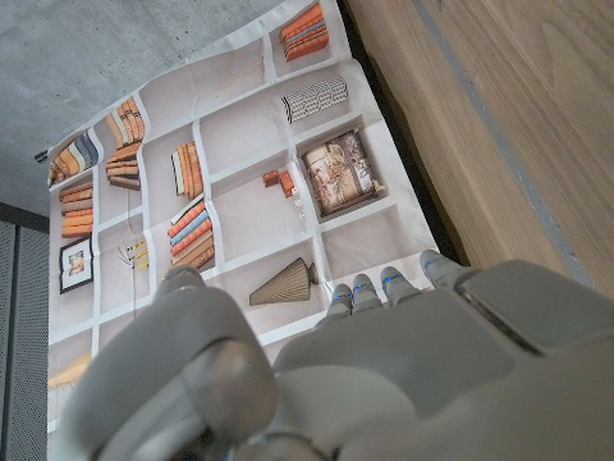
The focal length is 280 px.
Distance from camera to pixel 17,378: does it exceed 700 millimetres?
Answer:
yes
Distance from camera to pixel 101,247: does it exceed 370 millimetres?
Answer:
yes
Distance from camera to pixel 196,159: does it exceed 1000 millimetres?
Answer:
no
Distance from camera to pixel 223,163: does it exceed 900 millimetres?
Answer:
no
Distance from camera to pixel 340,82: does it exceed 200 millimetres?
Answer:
yes
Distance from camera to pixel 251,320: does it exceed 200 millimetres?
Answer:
yes
